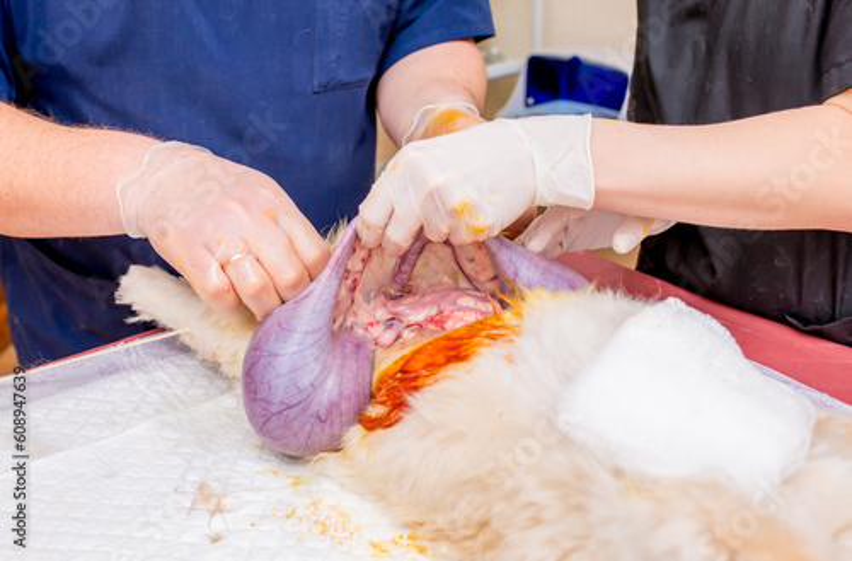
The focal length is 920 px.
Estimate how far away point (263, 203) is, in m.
0.688
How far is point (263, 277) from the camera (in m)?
0.665
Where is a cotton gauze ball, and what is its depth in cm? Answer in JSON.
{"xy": [685, 404], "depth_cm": 55.1}
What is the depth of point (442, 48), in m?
0.965
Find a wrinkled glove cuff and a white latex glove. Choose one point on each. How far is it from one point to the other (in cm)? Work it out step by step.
Wrinkled glove cuff: pixel (147, 183), depth ≈ 69.4 cm
White latex glove: pixel (479, 181), depth ≈ 69.0 cm
Difference across the image ≈ 25.1 cm
Depth difference = 69.4 - 69.0 = 0.4 cm
Straight-line distance = √(difference across the image² + depth difference²) = √(25.1² + 0.4²) = 25.1 cm
